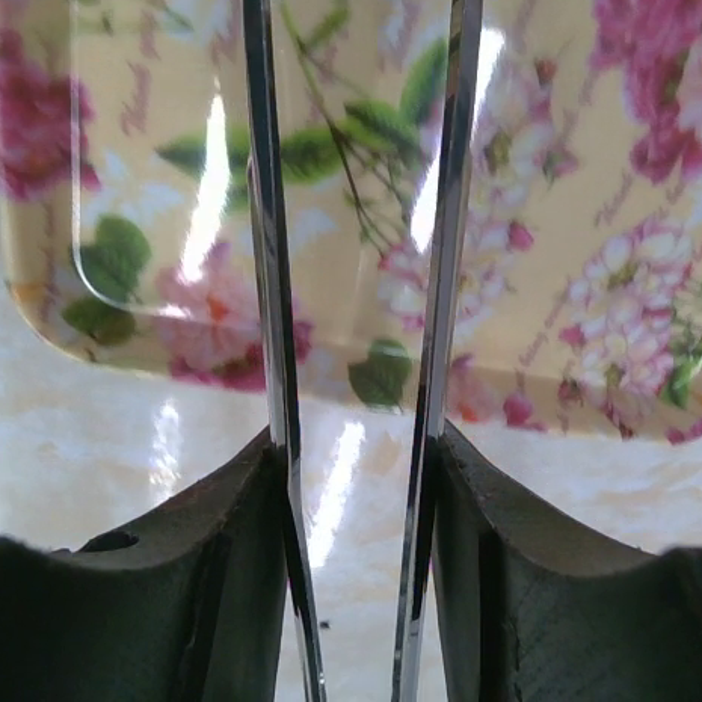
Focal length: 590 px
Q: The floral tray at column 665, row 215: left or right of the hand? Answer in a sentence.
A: To reach the floral tray at column 665, row 215, the hand has to go right.
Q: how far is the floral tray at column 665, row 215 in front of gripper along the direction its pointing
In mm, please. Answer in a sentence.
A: Counting only the direction the gripper points, the floral tray at column 665, row 215 is ahead of the jaw tips by 49 mm.
